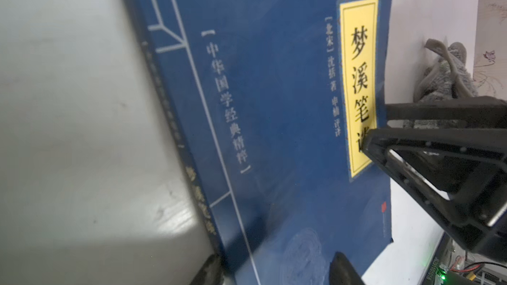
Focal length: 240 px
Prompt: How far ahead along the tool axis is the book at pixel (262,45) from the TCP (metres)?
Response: 0.033 m

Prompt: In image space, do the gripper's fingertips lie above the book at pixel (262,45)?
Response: no

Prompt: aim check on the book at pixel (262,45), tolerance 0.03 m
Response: no

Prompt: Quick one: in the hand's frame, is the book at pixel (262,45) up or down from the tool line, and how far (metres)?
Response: 0.073 m up

